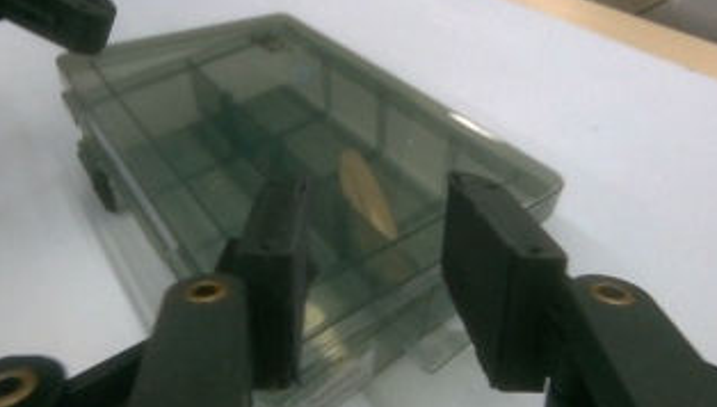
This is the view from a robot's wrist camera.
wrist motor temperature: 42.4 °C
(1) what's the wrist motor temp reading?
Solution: The wrist motor is reading 42.4 °C.
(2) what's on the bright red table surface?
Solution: The table surface is white, not red, and there's a see-through compartment box on it.
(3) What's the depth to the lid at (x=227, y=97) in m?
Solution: 0.247 metres
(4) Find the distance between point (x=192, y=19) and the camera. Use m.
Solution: 0.397 metres
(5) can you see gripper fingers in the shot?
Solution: Yes, dark ones in the foreground.
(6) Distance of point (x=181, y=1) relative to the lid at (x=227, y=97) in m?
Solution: 0.231 metres
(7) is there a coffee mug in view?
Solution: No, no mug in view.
